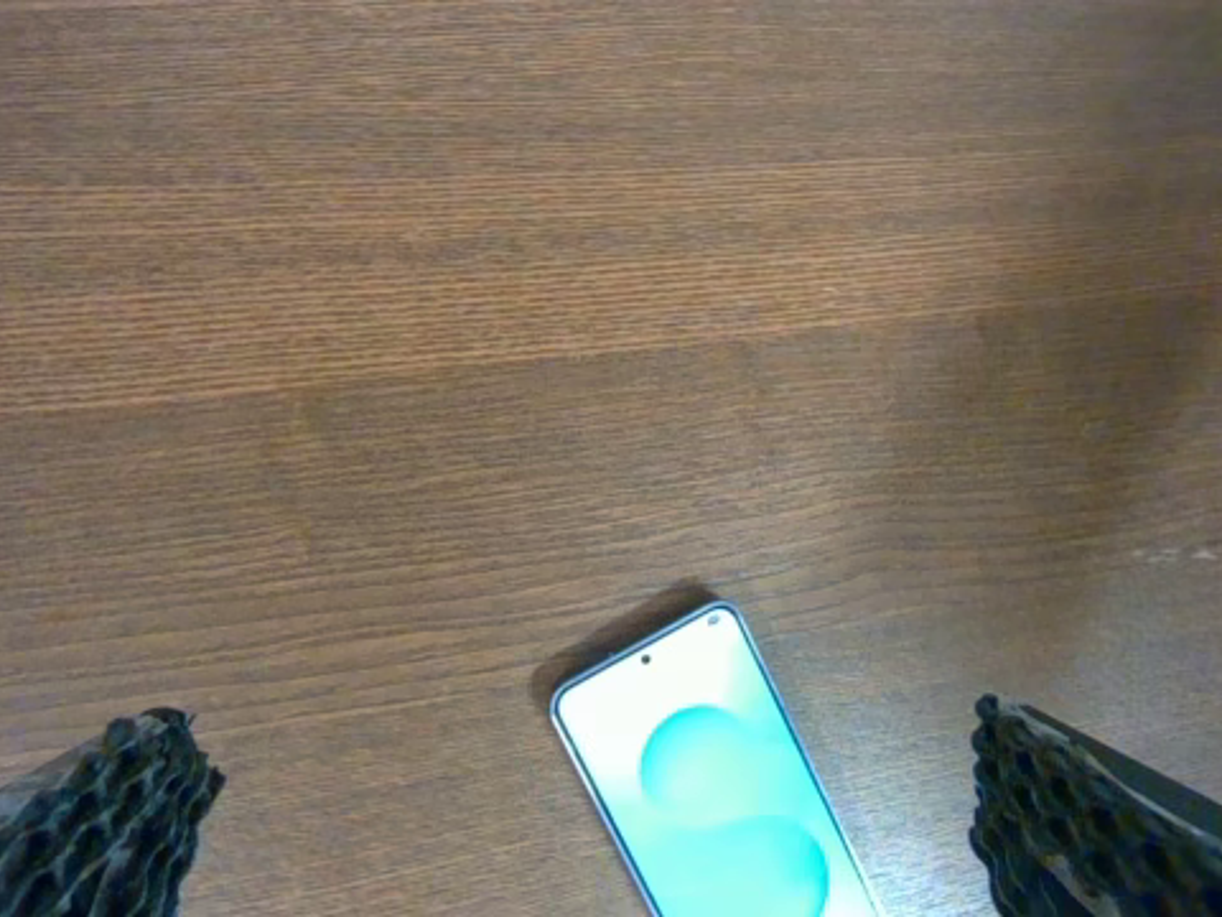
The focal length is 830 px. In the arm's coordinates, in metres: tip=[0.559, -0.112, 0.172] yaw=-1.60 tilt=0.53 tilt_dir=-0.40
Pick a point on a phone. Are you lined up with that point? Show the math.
Phone: at (673, 717)
Spot straight below the gripper: (479, 582)
Offset right in the image: about 0.063 m
Offset up in the image: about -0.044 m
Image right, in the arm's axes = (cos(yaw), sin(yaw)) = (cos(-1.60), sin(-1.60)) = (-0.029, -1.000)
Image up, in the arm's axes = (-sin(yaw), cos(yaw)) = (1.000, -0.029)
Move = offset right * image right + offset up * image up = 0.063 * (-0.029, -1.000) + (-0.044) * (1.000, -0.029) = (-0.046, -0.062) m
New position = tip + move = (0.559, -0.112) + (-0.046, -0.062) = (0.513, -0.174) m
Length of the move = sqrt((-0.046)^2 + (-0.062)^2) = 0.077 m
Lined up (within 0.02 m)? 0.077 >= 0.02, so no
